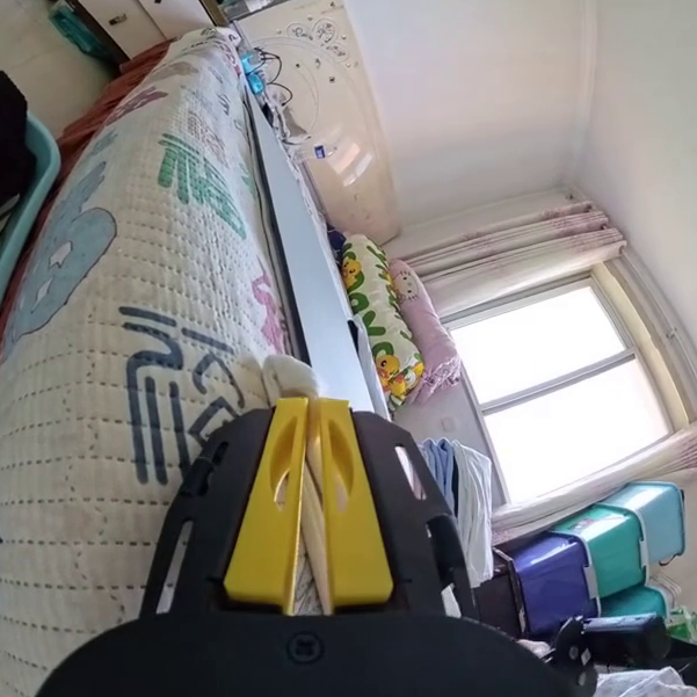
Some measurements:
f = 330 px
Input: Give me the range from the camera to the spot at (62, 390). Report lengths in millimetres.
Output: 85 millimetres
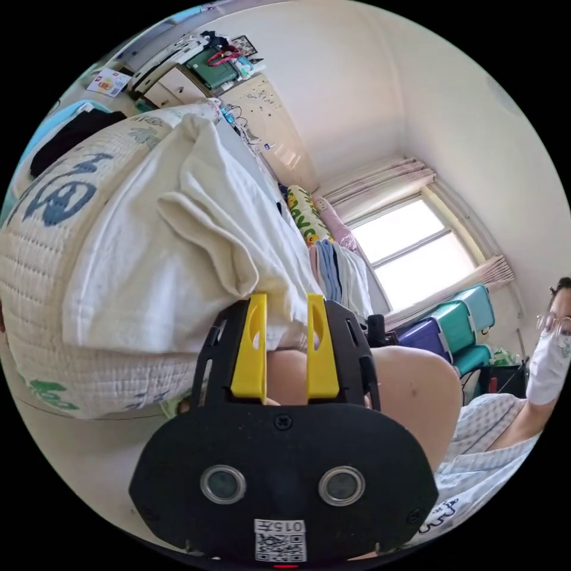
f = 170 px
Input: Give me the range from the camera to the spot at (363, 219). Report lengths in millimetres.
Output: 2234 millimetres
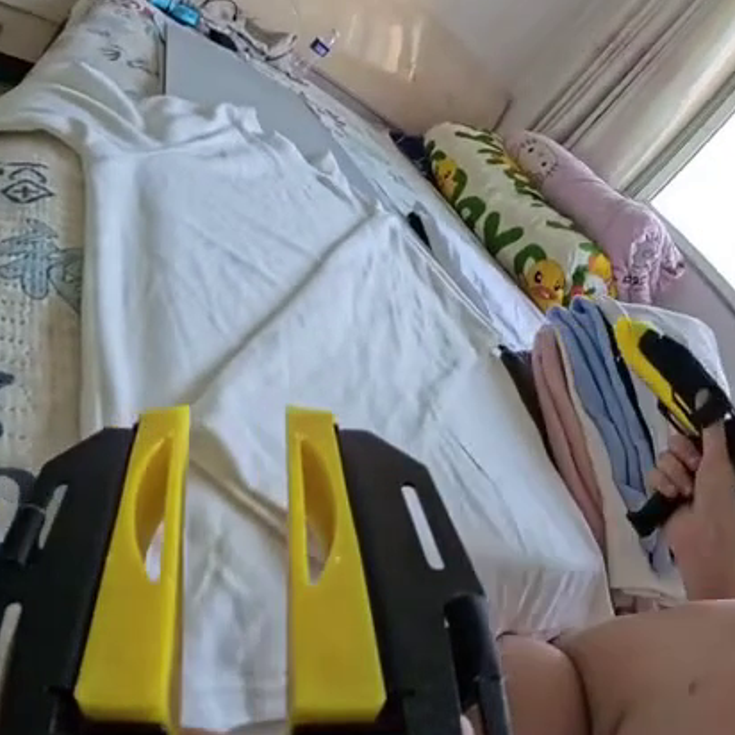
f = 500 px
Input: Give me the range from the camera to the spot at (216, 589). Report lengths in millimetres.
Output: 175 millimetres
